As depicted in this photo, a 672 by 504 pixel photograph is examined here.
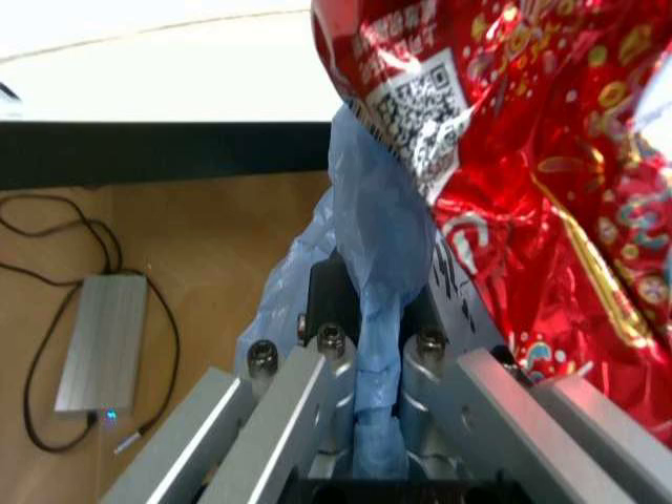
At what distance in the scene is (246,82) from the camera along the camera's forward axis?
0.145 meters

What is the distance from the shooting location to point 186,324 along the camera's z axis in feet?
2.870

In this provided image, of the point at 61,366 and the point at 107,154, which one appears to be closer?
the point at 107,154

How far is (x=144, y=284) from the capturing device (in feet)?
2.794

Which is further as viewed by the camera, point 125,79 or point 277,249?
point 277,249

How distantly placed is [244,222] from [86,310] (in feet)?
1.455

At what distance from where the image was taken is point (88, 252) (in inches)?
34.99

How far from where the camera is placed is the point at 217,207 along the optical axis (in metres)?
1.064

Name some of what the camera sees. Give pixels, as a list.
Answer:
- blue liner [379, 316]
- red foil wrapper [524, 158]

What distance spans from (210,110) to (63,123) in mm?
55

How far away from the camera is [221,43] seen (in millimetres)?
151

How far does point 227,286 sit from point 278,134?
834 millimetres

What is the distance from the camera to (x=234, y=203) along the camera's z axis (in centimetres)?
108.7

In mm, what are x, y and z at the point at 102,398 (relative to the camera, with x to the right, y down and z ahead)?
(-490, 231, 717)

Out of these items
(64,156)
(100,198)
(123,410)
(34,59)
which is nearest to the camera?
(34,59)

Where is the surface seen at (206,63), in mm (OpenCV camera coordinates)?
(-54, -60, 143)

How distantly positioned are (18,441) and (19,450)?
0.015 meters

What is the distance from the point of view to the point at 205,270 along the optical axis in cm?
95.8
